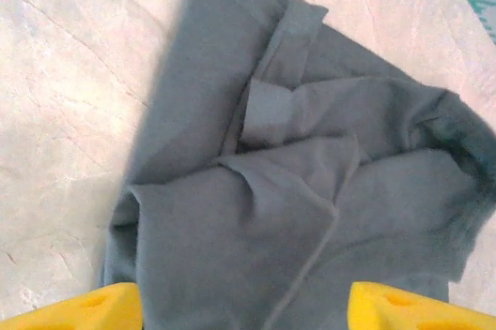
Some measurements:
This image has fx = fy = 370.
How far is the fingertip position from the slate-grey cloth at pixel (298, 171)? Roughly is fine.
12 cm

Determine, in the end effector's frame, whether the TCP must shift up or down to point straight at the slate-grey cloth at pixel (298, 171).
down

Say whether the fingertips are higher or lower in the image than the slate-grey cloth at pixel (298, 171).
lower

